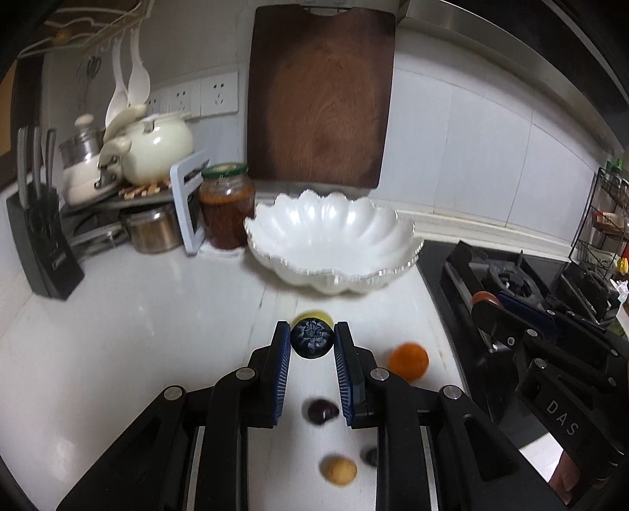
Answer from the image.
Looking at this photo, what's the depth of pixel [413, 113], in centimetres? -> 38.5
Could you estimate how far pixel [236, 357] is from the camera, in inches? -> 9.9
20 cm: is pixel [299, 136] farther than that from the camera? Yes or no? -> Yes.
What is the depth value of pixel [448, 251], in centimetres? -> 45.0
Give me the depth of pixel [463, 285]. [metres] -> 0.337
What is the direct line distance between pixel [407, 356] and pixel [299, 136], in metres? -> 0.406
